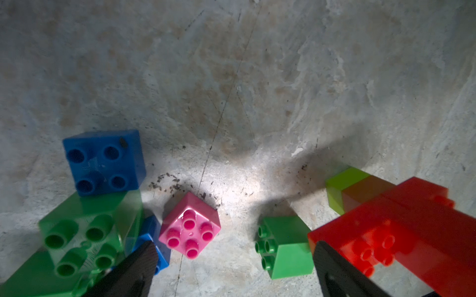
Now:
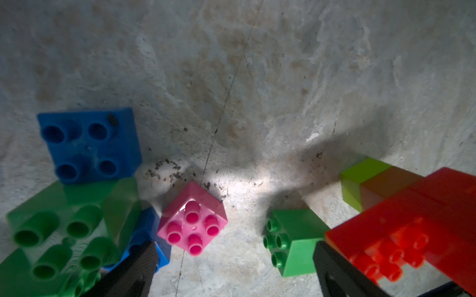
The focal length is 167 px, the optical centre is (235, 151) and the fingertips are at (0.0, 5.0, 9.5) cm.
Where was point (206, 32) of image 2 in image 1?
[201, 67]
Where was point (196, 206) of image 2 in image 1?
[193, 214]
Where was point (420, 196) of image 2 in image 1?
[390, 202]
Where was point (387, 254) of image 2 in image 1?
[359, 252]
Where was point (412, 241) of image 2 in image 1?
[380, 241]
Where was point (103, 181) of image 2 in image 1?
[114, 193]
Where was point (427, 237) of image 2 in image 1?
[394, 238]
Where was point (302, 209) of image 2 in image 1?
[290, 216]
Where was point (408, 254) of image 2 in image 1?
[377, 253]
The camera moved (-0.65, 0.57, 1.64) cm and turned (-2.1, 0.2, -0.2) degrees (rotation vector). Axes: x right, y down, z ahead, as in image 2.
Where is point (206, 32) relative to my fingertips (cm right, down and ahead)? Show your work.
Same point in image 1: (201, 67)
Lens distortion: small
With the camera's turn undone = (201, 67) rotated by (2.1, -0.2, 0.2) degrees = (200, 59)
Shift in y = 59 - 32 = 27 px
Pixels from centre = 59 - 151 = -92 px
Depth = (focal length * move down - pixels from centre * move ahead) / shift = (167 * 0.57 - (-92) * 1.64) / 27 = (95.19 - (-150.88)) / 27 = 246.07 / 27 = 9.1 cm
Right of the camera ≈ -1.6 cm
Down from the camera ≈ -6.1 cm
Offset = (right, down, depth) - fingertips = (-1.6, -6.1, 9.1) - (0.0, 5.0, 9.5) = (-1.6, -11.1, -0.4) cm
Between the fingers? no
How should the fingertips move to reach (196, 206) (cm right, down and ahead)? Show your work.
Same point in image 1: (193, 214)
Lens distortion: small
With the camera's turn undone = (193, 214) rotated by (2.1, -0.2, 0.2) degrees = (193, 207)
Shift in x = 193 - 196 = -3 px, too small to triangulate
Depth ≈ 10.4 cm
Right of the camera ≈ -2.4 cm
Down from the camera ≈ 3.2 cm
Offset = (right, down, depth) - fingertips = (-2.4, 3.2, 10.4) - (0.0, 5.0, 9.5) = (-2.4, -1.8, 0.9) cm
Between the fingers? no
